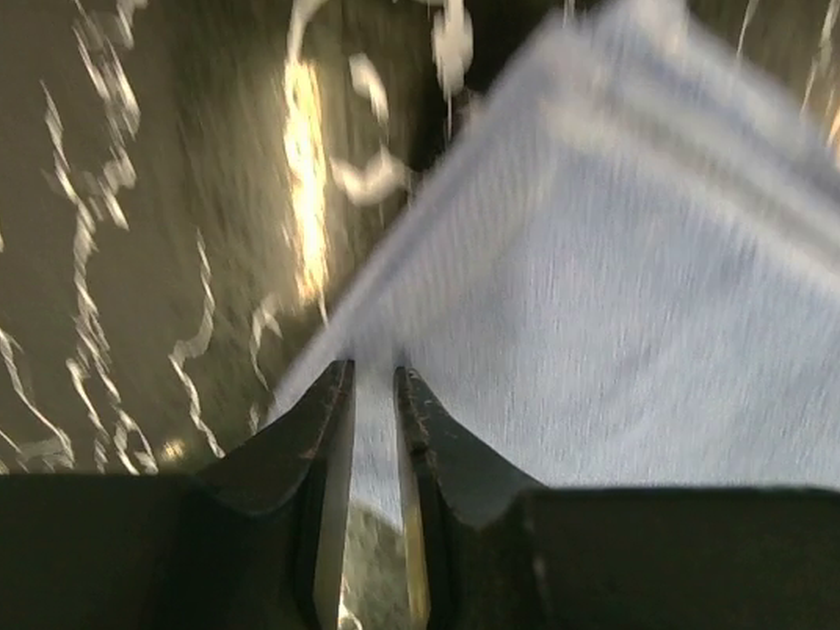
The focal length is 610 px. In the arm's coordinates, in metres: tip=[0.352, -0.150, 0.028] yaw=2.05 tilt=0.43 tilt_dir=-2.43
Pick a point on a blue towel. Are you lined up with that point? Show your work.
Blue towel: at (627, 281)
Spot straight below the gripper: (381, 348)
Gap right in the picture ≈ 0.059 m
Gap up in the picture ≈ 0.023 m
Picture right, in the arm's axes = (cos(yaw), sin(yaw)) = (cos(2.05), sin(2.05)) = (-0.461, 0.887)
Picture up, in the arm's axes = (-sin(yaw), cos(yaw)) = (-0.887, -0.461)
Move = gap right × picture right + gap up × picture up = 0.059 × (-0.461, 0.887) + 0.023 × (-0.887, -0.461) = (-0.048, 0.042) m
Target = tip + move = (0.352, -0.150) + (-0.048, 0.042) = (0.304, -0.108) m
Distance to move = √((-0.048)² + 0.042²) = 0.064 m
Lined up (within 0.02 m)? 0.064 ≥ 0.02, so no
